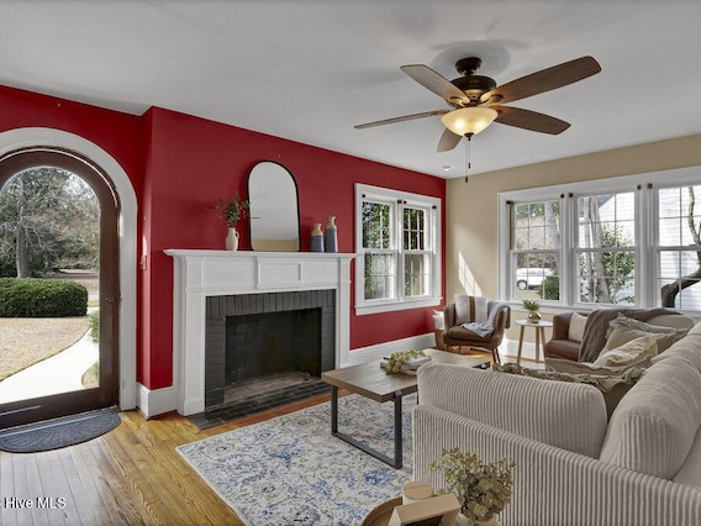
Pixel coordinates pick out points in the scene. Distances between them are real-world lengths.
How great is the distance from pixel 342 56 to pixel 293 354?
322cm

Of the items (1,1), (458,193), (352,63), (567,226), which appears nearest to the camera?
(1,1)

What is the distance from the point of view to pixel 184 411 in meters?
3.51

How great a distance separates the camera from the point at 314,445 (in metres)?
2.95

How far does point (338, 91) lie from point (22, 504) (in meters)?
3.25

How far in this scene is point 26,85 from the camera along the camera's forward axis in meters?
3.05

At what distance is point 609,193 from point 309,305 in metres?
3.75

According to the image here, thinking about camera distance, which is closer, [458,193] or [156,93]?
[156,93]

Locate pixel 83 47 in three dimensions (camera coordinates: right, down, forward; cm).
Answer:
(-162, -131, 251)

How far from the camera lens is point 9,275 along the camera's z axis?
316cm

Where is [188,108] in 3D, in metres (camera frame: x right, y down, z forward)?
(-1.37, -1.31, 3.51)

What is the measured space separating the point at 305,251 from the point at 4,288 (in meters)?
2.57

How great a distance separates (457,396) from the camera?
172 centimetres

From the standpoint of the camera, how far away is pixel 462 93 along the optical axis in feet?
8.20

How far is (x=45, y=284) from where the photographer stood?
333 cm

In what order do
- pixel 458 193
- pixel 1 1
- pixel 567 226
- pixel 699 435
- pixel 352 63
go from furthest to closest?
1. pixel 458 193
2. pixel 567 226
3. pixel 352 63
4. pixel 1 1
5. pixel 699 435

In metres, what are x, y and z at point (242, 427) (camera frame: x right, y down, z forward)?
(-0.85, 1.29, 3.26)

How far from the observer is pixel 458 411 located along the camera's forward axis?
1710mm

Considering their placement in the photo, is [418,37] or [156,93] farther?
[156,93]

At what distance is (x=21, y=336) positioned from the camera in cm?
323

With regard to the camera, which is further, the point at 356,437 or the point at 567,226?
the point at 567,226

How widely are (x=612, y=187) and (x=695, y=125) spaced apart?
98 cm

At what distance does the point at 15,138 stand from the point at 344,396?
3.39m
